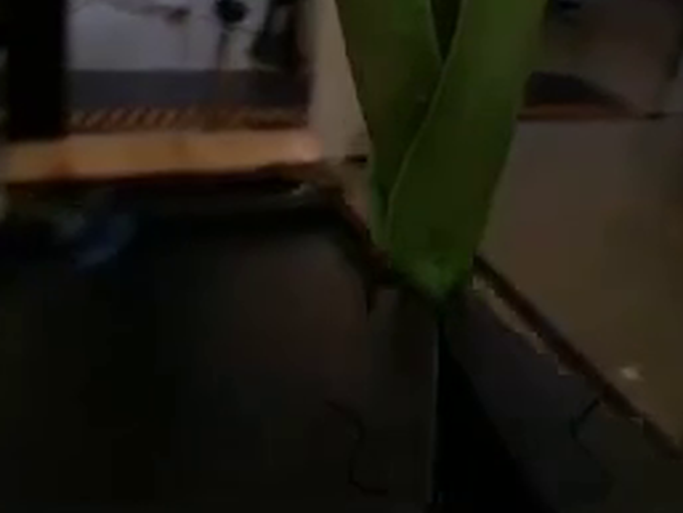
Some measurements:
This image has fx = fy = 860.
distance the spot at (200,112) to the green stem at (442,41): 2.95 m
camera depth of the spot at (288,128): 2.98 m
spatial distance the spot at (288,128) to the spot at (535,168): 0.89 m
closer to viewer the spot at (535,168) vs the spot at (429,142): the spot at (429,142)
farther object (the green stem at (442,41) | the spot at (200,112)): the spot at (200,112)
